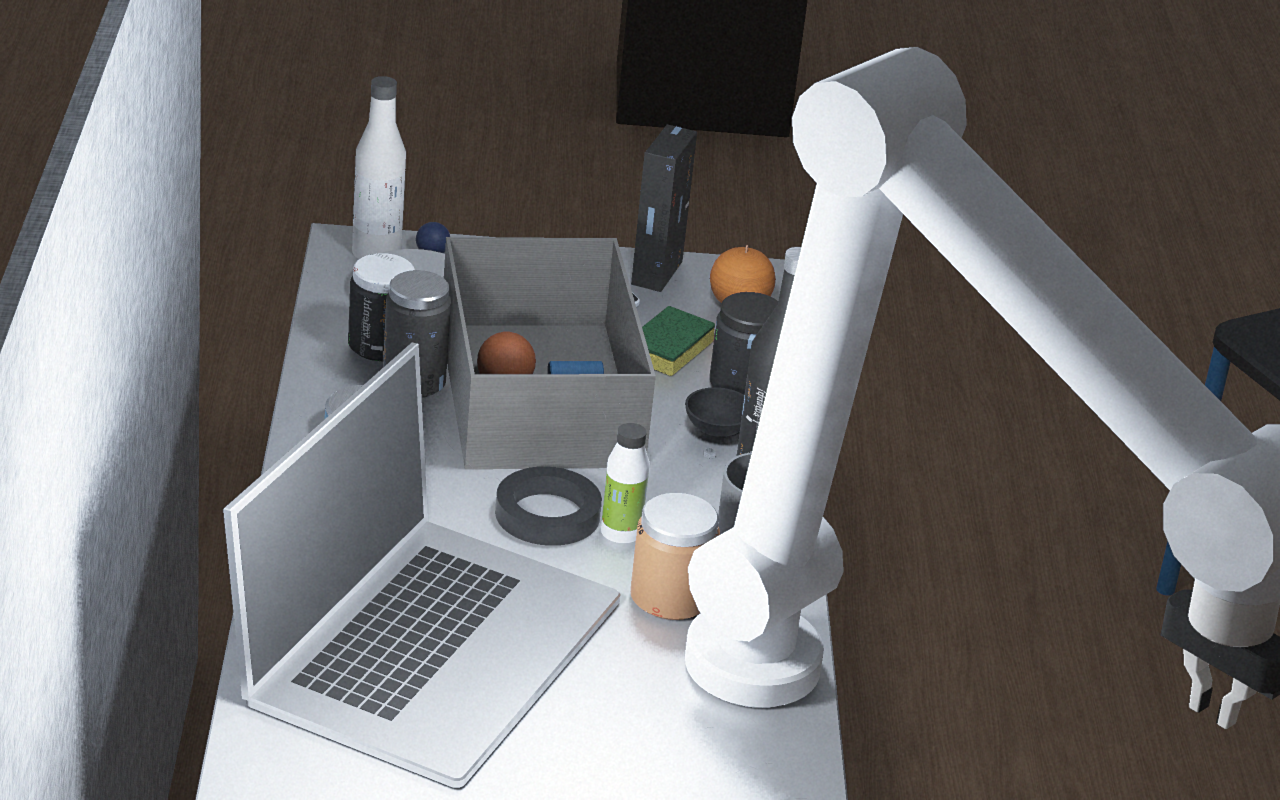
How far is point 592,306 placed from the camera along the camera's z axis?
3.243m

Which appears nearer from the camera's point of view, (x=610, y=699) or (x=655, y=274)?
(x=610, y=699)

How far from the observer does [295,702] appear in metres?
2.607

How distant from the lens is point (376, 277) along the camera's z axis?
3.103 metres

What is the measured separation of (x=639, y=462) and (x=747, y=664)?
27.6 centimetres

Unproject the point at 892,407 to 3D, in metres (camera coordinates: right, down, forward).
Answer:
(0.415, 0.012, 4.504)

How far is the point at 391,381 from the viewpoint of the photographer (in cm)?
273.4

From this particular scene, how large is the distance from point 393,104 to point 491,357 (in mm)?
368

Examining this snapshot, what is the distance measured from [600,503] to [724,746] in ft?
1.246

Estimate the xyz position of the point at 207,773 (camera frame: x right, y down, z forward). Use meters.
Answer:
(-0.400, 0.345, 2.529)

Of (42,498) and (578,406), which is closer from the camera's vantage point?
(42,498)

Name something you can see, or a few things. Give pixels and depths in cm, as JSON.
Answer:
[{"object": "bottle", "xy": [379, 176], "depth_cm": 327.5}, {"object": "bowl", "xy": [715, 410], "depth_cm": 311.7}]

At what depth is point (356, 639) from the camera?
2695 millimetres

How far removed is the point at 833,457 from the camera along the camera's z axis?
255.7cm

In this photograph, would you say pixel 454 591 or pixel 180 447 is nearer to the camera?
pixel 454 591

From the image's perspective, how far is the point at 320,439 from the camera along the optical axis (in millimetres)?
2626

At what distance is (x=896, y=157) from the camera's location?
91.08 inches

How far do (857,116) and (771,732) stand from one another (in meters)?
0.661
